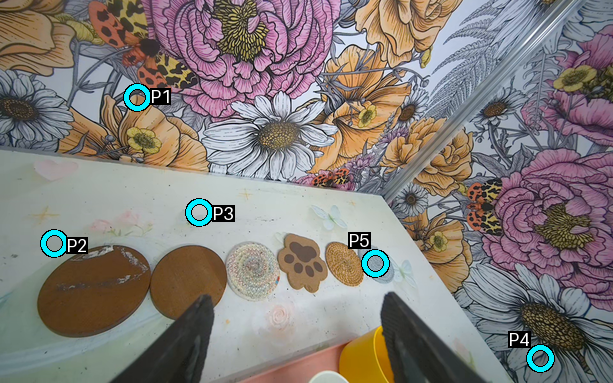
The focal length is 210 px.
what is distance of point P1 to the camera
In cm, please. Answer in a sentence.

The estimated depth of point P1 from the camera is 39.3 centimetres.

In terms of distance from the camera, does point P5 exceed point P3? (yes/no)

yes

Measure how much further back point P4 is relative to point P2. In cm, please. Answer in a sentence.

The depth of point P4 exceeds that of point P2 by 23.6 centimetres.

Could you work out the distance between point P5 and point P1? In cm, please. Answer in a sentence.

The direct distance between point P5 and point P1 works out to 63.4 centimetres.

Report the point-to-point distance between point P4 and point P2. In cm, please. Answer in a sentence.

As the crow flies, point P4 to point P2 is 102.4 centimetres.

